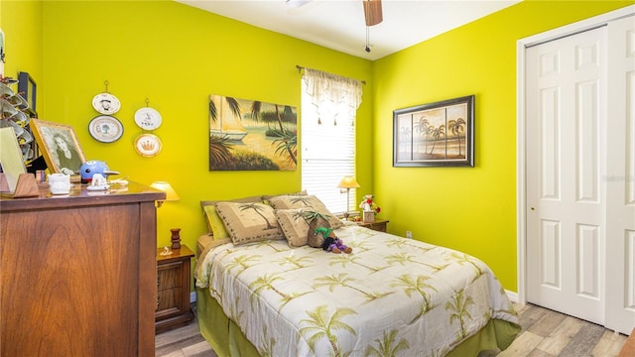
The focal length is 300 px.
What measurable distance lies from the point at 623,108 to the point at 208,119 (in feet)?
11.6

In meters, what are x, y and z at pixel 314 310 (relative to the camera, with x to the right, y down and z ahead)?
(-0.02, 0.62, 1.42)

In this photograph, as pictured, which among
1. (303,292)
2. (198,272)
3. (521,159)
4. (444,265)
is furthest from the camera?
(521,159)

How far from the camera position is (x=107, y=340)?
0.76 meters

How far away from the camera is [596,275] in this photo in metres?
2.53

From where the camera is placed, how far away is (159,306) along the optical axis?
97.6 inches

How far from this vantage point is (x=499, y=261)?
3098 mm

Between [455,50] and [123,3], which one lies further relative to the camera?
[455,50]

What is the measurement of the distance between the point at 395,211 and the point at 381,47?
84.8 inches

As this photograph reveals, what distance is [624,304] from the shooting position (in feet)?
7.75

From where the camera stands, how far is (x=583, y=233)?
2586 millimetres

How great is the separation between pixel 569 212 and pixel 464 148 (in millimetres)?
1088

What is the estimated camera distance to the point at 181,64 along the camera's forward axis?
2.90 m

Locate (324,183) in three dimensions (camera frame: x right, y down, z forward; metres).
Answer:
(0.10, 0.07, 3.96)

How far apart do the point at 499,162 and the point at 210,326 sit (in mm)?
3045

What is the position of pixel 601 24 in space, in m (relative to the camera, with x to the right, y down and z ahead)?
(2.28, -1.24, 2.44)

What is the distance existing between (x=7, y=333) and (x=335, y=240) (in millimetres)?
1928

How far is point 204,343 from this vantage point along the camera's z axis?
2291 millimetres

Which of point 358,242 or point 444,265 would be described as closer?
point 444,265

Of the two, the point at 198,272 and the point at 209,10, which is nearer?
the point at 198,272

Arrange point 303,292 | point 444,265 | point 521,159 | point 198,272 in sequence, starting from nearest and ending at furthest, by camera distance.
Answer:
point 303,292 → point 444,265 → point 198,272 → point 521,159

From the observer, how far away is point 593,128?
8.27 feet

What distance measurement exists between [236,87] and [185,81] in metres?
0.52
